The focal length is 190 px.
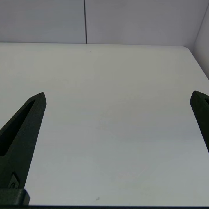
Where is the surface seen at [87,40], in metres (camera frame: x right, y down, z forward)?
(-0.068, -0.257, 0.755)

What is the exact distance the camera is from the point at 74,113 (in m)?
0.461

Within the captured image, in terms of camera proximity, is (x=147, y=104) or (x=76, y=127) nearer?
(x=76, y=127)

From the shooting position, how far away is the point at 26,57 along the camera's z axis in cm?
67.8

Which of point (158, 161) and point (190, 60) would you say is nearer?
point (158, 161)

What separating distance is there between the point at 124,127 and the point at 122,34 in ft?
1.463

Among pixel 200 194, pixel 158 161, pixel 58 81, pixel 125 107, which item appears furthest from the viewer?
pixel 58 81

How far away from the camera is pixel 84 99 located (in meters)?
0.502

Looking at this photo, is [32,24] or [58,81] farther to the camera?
[32,24]

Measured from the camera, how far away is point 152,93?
0.529 metres

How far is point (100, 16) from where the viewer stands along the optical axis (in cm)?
68.8

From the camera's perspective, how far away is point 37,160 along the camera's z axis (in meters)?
0.362

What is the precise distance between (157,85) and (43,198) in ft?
1.361

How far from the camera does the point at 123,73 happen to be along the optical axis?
60.2 centimetres

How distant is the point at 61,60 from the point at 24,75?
0.470 feet

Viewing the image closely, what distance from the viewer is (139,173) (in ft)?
1.134

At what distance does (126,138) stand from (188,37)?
556 mm

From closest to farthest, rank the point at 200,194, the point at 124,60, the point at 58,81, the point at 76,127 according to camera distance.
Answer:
the point at 200,194 → the point at 76,127 → the point at 58,81 → the point at 124,60

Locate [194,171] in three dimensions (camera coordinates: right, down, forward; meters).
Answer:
(0.167, 0.125, 0.351)

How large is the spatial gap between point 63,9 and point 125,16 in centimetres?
22.4

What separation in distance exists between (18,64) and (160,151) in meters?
0.535

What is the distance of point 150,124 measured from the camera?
43.9 cm

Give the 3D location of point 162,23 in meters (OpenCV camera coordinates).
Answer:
(0.219, -0.304, 0.706)
